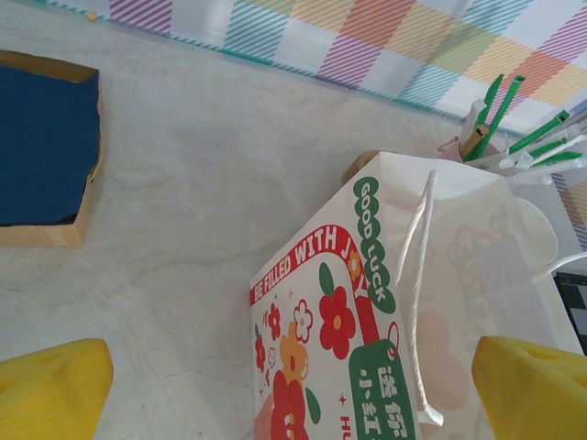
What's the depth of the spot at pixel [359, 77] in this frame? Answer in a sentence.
Looking through the camera, the spot at pixel [359, 77] is about 26.6 in away.
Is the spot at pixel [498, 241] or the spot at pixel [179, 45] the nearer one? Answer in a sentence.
Comparing the spot at pixel [498, 241] and the spot at pixel [179, 45], the smaller distance from the camera belongs to the spot at pixel [498, 241].
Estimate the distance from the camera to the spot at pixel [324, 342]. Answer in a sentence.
In camera coordinates, the spot at pixel [324, 342] has a depth of 10.0 in.
